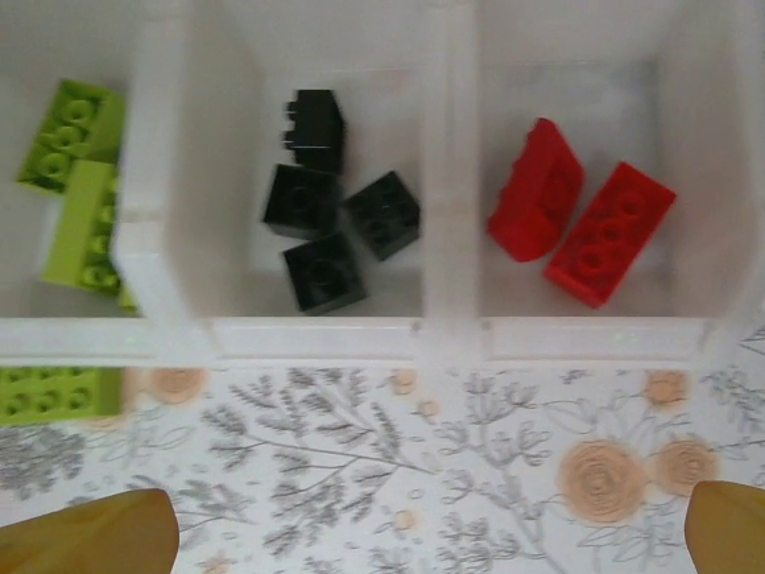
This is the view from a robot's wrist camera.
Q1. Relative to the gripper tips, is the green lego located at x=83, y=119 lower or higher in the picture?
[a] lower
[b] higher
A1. b

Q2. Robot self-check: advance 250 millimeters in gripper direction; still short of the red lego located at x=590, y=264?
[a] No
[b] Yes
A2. a

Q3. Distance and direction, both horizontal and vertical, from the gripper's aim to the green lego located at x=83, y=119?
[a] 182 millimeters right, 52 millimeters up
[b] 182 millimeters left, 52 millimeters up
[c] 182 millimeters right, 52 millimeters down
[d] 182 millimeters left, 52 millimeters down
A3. b

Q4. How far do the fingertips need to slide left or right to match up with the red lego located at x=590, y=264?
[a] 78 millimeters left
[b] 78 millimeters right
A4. b

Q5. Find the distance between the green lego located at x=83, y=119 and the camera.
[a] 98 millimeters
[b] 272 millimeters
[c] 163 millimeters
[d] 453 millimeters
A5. b

